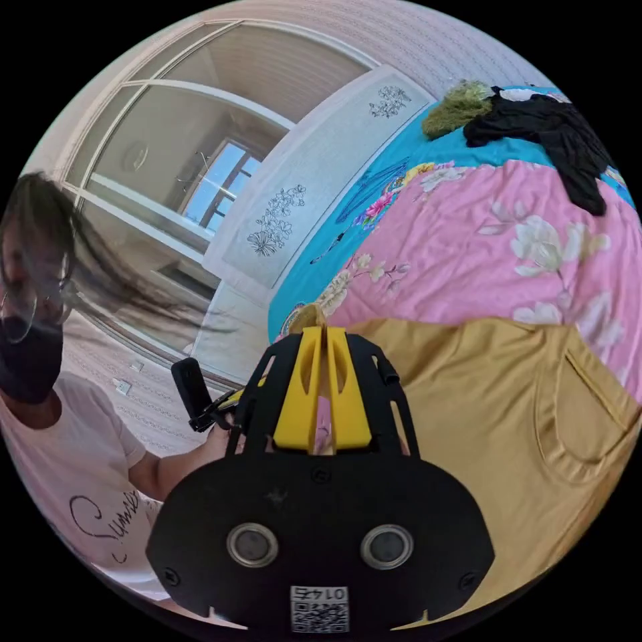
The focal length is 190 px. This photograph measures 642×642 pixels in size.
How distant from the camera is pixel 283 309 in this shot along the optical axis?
0.787 meters

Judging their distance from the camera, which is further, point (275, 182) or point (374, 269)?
point (275, 182)

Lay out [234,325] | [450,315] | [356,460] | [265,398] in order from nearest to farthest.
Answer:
[356,460] → [265,398] → [450,315] → [234,325]

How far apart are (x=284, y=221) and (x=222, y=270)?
40.1cm

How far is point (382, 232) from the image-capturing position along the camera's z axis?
419 millimetres

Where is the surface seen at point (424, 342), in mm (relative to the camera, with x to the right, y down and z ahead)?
(124, 17, 209)

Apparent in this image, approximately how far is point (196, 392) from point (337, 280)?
42.1 centimetres

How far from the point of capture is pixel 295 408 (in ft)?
0.227

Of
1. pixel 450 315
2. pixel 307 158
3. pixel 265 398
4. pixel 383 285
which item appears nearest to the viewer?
pixel 265 398

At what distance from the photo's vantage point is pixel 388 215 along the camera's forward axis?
0.432m

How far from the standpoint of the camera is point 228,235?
2.600 feet

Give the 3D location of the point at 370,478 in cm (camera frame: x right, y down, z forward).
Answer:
(1.4, 4.2, 4.2)

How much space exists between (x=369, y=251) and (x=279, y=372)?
0.425 metres

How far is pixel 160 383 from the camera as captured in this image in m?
1.044

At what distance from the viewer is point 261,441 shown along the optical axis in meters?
0.057

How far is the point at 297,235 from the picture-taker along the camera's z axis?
84.2 cm

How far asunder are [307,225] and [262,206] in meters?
0.240

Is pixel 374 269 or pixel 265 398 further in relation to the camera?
pixel 374 269

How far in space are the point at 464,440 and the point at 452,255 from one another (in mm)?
236

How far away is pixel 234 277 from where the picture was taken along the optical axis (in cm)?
89.6

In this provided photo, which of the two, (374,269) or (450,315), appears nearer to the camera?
(450,315)

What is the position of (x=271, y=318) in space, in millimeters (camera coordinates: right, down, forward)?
(-237, -45, 854)

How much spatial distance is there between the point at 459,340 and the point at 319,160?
98.1 centimetres
